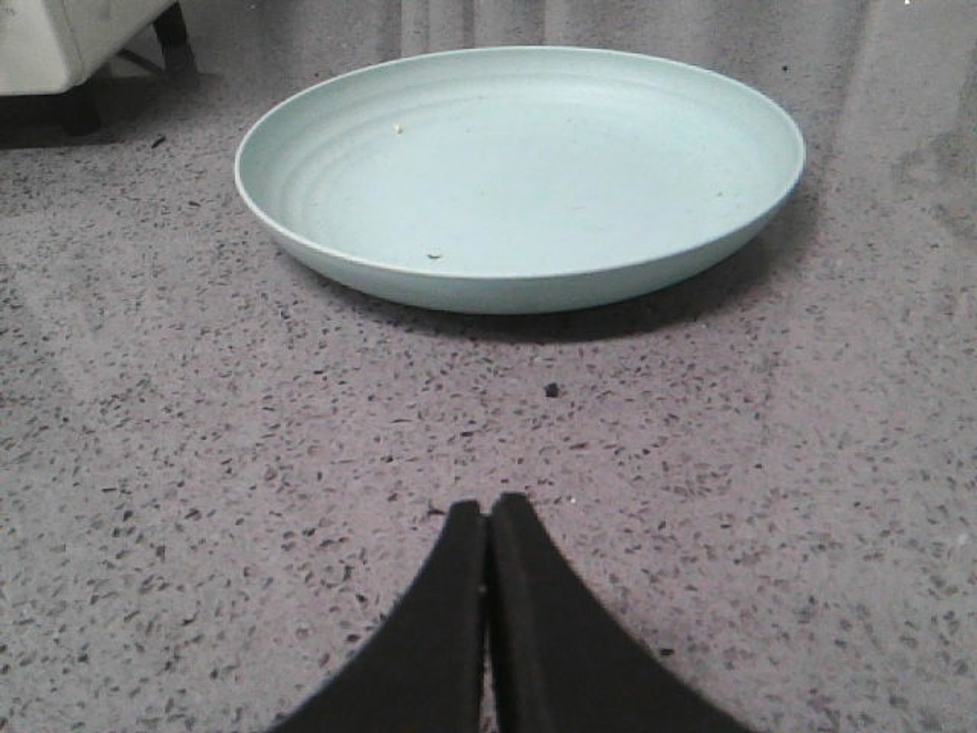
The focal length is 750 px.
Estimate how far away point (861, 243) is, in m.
0.26
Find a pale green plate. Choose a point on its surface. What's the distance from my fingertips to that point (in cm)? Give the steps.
Where the fingertips would meet: at (498, 553), depth ~ 11.7 cm
Pale green plate: at (521, 170), depth ~ 30.2 cm
Ahead = object depth - fingertip depth = 30.2 - 11.7 = 18.5 cm
Right of the fingertips ~ 1.0 cm
Down from the fingertips ~ -10.5 cm
Straight-line distance = sqrt(ahead**2 + right**2 + down**2) = sqrt(18.5**2 + 1.0**2 + (-10.5)**2) = 21.3 cm
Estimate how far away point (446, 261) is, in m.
0.25
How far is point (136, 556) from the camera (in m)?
0.17
